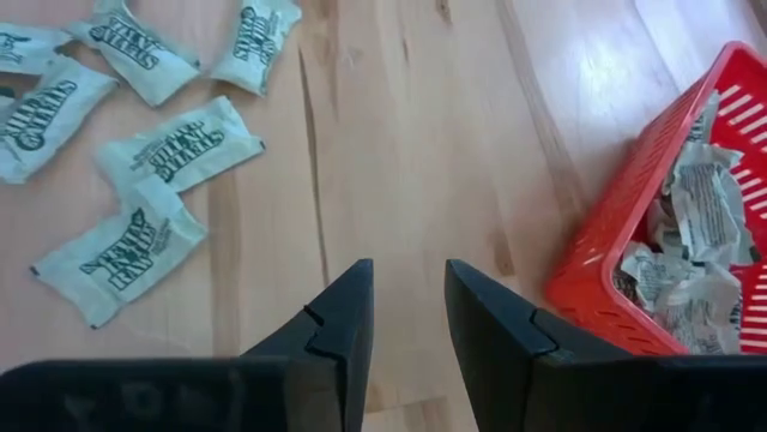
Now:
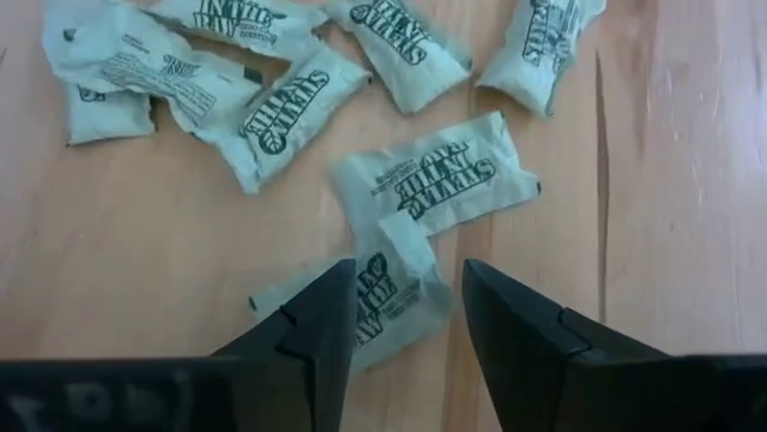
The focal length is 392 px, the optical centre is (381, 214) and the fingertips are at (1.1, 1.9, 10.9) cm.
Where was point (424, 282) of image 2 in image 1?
[174, 220]
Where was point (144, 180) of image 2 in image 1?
out of view
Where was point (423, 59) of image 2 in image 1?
[156, 64]
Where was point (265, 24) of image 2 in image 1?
[7, 47]
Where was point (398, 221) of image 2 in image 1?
[150, 182]
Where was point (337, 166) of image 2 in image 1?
[100, 152]
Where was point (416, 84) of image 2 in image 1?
[155, 83]
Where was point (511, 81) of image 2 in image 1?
[228, 72]
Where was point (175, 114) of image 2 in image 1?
out of view
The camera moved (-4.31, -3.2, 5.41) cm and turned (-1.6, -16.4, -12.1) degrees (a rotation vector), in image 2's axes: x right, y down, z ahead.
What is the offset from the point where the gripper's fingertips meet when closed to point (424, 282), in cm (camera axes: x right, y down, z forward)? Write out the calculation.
Match in image 1: (174, 220)
Lens distortion: small
Without the rotation = (174, 220) rotated by (1.6, 16.4, 12.1) degrees = (305, 181)
Shift in x = 305 - 424 = -119 px
Pixels from centre = 305 - 381 = -76 px
Depth = (focal length * move right - pixels from centre * move ahead) / shift = (392 * (-4.31) - (-76) * 5.41) / (-119) = (-1689.52 - (-411.16)) / (-119) = -1278.36 / (-119) = 10.7 cm
Right of the camera = (x - centre x) * depth / focal length = (424 - 381) * 10.7 / 392 = 1.2 cm
Down from the camera = (y - centre y) * depth / focal length = (282 - 214) * 10.7 / 392 = 1.9 cm
From the fingertips = (right, down, depth) - fingertips = (1.2, 1.9, 10.7) - (1.1, 1.9, 10.9) = (0.1, 0.0, -0.2) cm
Would the fingertips close on that exact spot? yes
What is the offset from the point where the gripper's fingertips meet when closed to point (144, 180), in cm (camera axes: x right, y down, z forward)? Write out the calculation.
Match in image 1: out of view, so can't triangulate
Estimated depth: about 12.4 cm
Right of the camera = (x - centre x) * depth / focal length = (144 - 381) * 12.4 / 392 = -7.5 cm
Down from the camera = (y - centre y) * depth / focal length = (180 - 214) * 12.4 / 392 = -1.1 cm
From the fingertips = (right, down, depth) - fingertips = (-7.5, -1.1, 12.4) - (1.1, 1.9, 10.9) = (-8.6, -3.0, 1.5) cm
Would the fingertips close on that exact spot? no
